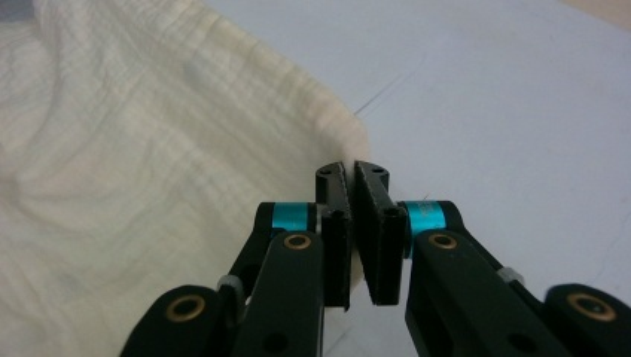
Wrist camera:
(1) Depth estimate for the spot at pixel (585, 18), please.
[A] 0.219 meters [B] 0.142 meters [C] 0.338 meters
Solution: A
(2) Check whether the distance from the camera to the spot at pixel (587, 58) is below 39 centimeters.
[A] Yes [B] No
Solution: A
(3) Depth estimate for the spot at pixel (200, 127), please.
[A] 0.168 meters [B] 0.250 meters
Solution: A
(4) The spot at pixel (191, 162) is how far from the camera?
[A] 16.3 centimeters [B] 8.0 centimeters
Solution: A
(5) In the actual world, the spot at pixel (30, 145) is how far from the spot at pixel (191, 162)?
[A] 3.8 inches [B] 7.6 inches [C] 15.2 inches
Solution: A
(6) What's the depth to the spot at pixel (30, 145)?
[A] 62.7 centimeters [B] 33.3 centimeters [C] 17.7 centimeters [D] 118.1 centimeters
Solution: C
